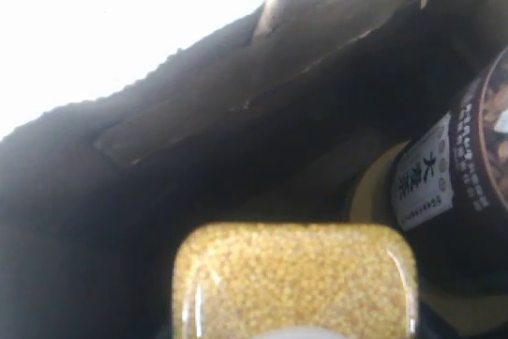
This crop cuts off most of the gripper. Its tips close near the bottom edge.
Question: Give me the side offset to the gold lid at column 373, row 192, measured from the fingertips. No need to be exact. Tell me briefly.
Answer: My estimate is 4 cm right.

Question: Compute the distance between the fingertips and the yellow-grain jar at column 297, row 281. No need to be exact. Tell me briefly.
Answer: Around 3 cm, I'd say.

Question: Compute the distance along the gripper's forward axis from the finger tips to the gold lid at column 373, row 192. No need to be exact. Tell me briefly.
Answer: Something like 9 cm.

